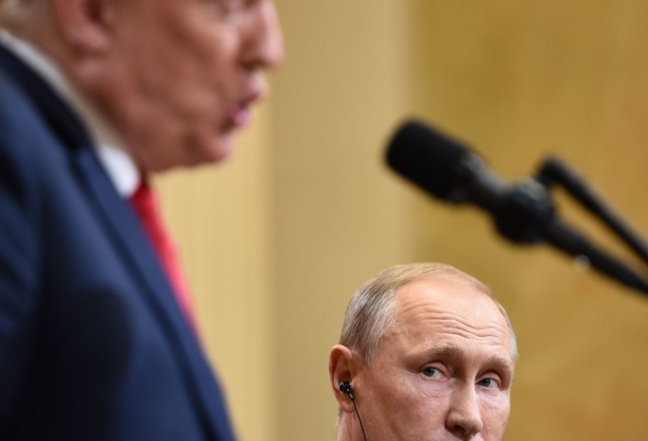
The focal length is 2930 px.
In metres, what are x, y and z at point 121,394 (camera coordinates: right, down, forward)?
(-0.16, 0.14, 2.38)

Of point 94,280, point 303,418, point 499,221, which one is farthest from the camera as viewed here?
point 303,418

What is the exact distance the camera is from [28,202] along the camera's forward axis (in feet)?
7.95

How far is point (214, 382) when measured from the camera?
2.58 metres

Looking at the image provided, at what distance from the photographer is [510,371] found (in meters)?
3.54

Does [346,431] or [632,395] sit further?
[632,395]

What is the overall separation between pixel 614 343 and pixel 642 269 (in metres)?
1.51

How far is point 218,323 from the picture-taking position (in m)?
10.0

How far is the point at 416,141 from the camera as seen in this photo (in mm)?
5058

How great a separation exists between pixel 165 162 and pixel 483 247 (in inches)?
378

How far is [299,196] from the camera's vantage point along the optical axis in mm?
11929

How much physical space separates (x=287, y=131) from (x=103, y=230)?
9.39 metres

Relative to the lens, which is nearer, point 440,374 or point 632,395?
point 440,374

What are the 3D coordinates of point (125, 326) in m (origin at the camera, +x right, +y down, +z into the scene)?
(-0.16, 0.09, 2.41)

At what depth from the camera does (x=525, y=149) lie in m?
12.6

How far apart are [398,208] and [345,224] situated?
0.83 ft

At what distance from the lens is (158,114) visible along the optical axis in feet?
8.83

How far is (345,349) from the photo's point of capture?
3647 millimetres

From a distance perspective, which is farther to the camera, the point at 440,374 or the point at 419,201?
the point at 419,201

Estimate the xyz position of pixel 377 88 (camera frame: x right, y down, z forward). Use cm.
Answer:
(22, -55, 1212)

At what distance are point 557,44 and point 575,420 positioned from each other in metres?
1.75

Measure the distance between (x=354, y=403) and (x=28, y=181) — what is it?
1206 mm

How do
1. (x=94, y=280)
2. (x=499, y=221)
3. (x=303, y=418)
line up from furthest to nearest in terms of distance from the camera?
(x=303, y=418) > (x=499, y=221) > (x=94, y=280)
